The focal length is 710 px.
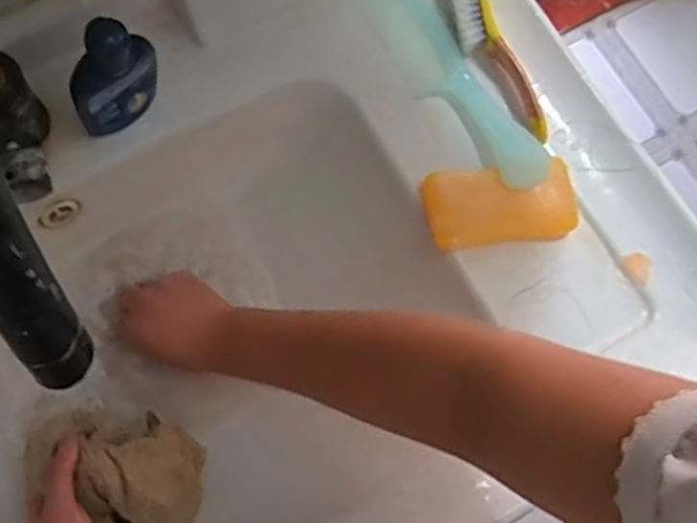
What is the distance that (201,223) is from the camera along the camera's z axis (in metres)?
0.584

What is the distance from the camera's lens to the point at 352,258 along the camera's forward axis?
580mm

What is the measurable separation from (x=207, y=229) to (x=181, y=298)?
0.269 ft

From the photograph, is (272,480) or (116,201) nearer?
(272,480)

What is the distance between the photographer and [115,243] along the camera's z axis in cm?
57.0

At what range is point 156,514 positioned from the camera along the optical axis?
0.464m

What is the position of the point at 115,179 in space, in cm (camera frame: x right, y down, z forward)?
(-19.4, -6.8, 56.0)

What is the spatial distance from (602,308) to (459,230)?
0.119 m

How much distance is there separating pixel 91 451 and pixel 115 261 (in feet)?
0.569

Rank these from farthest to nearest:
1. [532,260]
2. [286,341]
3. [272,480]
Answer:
[532,260]
[272,480]
[286,341]

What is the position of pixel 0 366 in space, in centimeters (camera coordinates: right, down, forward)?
(-27.8, 8.4, 52.9)

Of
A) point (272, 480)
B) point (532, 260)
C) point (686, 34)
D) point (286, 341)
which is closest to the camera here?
point (286, 341)

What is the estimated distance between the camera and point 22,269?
0.186 meters

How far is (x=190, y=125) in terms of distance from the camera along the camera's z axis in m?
0.560

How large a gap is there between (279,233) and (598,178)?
24.2 centimetres

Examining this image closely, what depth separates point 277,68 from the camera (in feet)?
1.794

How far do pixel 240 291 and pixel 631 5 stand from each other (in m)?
1.492

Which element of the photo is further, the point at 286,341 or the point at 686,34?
the point at 686,34

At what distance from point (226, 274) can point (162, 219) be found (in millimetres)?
71

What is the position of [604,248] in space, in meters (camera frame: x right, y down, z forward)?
(0.181, -0.012, 0.574)

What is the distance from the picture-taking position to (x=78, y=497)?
1.458ft

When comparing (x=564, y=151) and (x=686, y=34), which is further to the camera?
(x=686, y=34)

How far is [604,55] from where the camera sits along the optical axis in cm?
167.8
